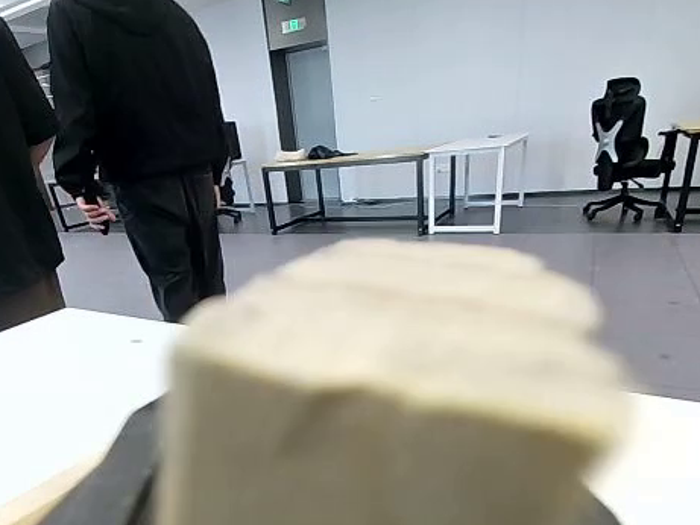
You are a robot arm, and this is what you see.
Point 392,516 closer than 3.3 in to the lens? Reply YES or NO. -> YES
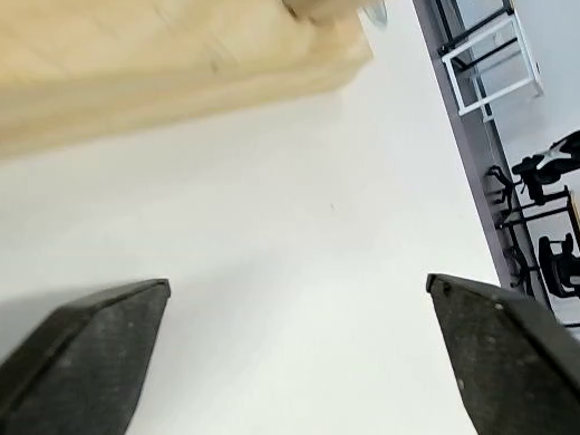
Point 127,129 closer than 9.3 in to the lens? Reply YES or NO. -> YES
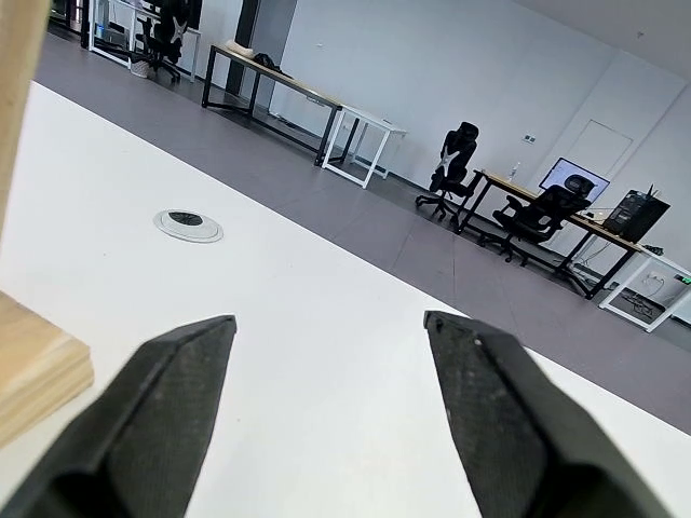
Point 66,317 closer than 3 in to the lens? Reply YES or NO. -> NO
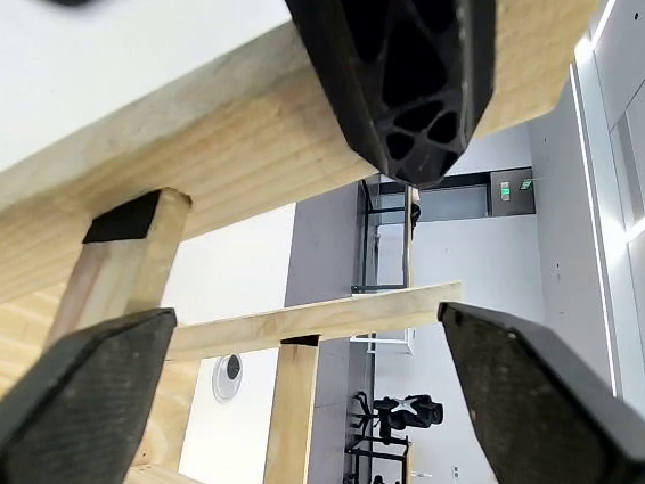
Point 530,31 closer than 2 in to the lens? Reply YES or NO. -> NO
